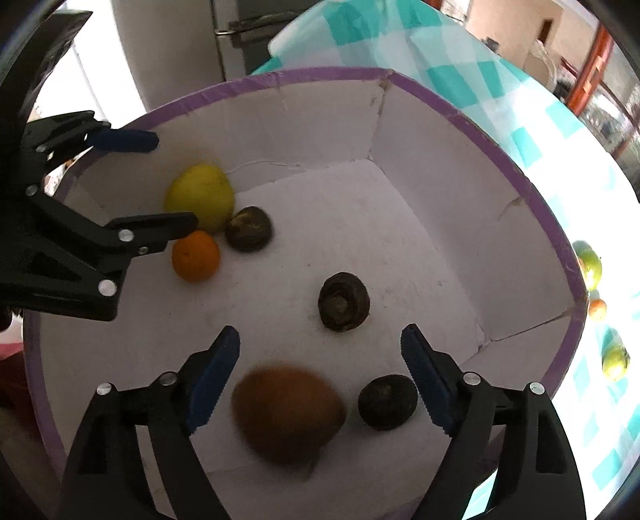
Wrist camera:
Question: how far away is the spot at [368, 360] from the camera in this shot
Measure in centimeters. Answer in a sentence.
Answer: The spot at [368, 360] lies at roughly 17.4 centimeters from the camera.

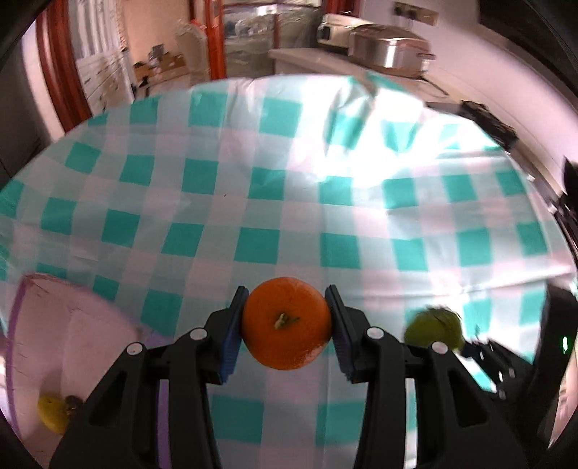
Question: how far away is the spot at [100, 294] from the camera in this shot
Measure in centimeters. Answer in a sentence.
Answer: The spot at [100, 294] lies at roughly 23.3 centimeters from the camera.

